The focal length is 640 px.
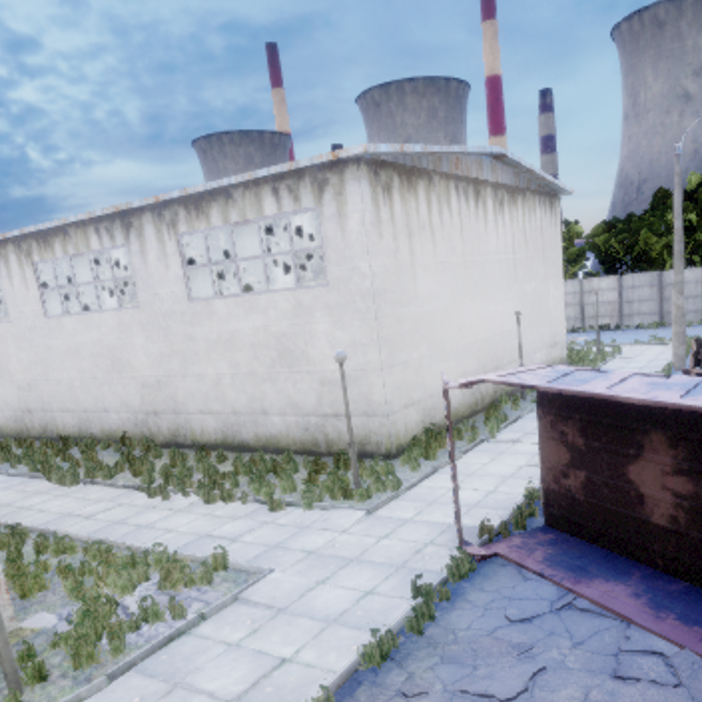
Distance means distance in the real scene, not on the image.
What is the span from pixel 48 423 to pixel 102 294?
22010mm

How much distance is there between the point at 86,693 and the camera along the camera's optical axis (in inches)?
320

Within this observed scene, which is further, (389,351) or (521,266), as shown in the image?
(521,266)

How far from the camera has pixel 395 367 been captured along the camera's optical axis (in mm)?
17953

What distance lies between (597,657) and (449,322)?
561 inches

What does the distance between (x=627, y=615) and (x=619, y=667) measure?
1071 mm

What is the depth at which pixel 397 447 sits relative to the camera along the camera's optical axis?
1785cm

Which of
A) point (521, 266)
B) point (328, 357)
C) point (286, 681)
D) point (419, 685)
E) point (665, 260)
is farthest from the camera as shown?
point (665, 260)

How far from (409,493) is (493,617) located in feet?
19.9

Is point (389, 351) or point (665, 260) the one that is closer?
point (389, 351)

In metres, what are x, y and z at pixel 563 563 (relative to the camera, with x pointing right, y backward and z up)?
(3.43, -9.63, -3.42)

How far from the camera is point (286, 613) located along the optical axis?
9626 mm

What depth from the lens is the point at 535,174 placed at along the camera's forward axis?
26.2m

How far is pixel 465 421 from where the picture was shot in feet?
69.9

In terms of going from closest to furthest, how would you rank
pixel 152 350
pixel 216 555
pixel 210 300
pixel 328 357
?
pixel 216 555 < pixel 328 357 < pixel 210 300 < pixel 152 350

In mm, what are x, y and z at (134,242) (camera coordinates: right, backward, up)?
(-6898, -22342, 3362)

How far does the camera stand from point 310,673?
7.90m

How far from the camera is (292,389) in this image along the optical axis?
1937 cm

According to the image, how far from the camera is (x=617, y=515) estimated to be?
9.58m

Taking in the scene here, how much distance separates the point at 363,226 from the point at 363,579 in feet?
31.7

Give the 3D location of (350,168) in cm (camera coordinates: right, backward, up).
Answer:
(8, -1707, 451)

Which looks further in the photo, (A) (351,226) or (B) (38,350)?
(B) (38,350)

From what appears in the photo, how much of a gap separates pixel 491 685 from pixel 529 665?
0.65 metres
